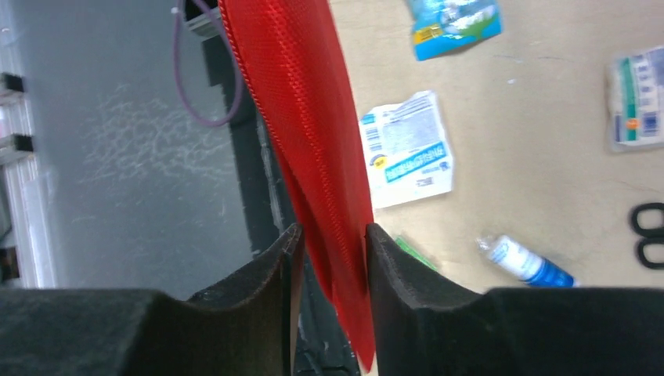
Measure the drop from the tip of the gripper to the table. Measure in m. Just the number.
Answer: 0.254
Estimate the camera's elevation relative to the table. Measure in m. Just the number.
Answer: 0.395
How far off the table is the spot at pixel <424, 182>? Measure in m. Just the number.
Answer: 0.016
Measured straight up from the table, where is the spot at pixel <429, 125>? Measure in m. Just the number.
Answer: 0.018
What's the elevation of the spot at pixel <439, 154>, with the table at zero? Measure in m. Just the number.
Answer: 0.019
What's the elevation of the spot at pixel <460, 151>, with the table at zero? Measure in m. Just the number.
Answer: 0.000
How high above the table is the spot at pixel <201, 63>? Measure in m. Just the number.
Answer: 0.000
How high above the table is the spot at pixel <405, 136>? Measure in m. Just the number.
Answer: 0.017
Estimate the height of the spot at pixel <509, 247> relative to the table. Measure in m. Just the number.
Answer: 0.029
